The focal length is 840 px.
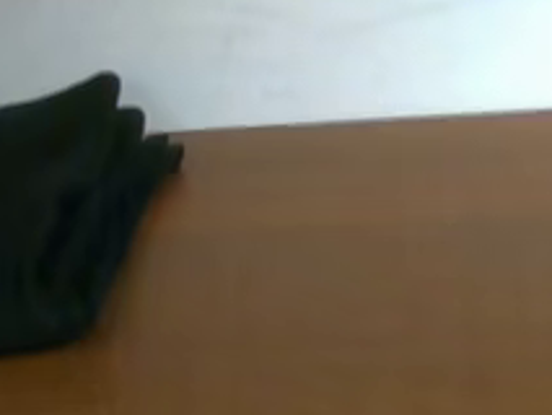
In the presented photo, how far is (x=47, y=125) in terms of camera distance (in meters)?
0.545

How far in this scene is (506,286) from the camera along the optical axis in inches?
17.10

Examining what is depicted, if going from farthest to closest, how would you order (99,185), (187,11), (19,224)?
(187,11), (99,185), (19,224)

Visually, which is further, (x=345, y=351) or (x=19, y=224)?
(x=19, y=224)

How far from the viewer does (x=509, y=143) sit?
580 millimetres

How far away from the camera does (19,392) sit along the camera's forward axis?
397 millimetres

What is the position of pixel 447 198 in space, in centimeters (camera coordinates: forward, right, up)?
(52.2, 10.6, 0.5)

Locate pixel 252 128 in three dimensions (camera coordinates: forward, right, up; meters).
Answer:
(0.646, -0.017, 0.060)

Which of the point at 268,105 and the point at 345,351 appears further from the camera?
the point at 268,105

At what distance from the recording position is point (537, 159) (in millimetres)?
556

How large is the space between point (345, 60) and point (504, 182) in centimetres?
15.7

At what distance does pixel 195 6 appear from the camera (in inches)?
23.93

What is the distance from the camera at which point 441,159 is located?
570 mm

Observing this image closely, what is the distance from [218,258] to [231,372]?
0.104 metres

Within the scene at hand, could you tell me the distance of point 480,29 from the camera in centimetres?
60.2

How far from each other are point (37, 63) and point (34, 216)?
8.56 inches

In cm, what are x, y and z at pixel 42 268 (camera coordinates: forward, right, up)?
(44.1, -12.1, -3.2)

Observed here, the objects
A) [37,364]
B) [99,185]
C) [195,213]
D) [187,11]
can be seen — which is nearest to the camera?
[37,364]

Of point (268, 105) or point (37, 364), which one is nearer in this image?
point (37, 364)

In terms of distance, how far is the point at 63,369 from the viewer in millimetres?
410

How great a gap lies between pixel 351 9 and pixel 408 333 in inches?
11.02

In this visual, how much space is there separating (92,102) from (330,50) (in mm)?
174

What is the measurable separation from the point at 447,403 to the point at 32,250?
225mm
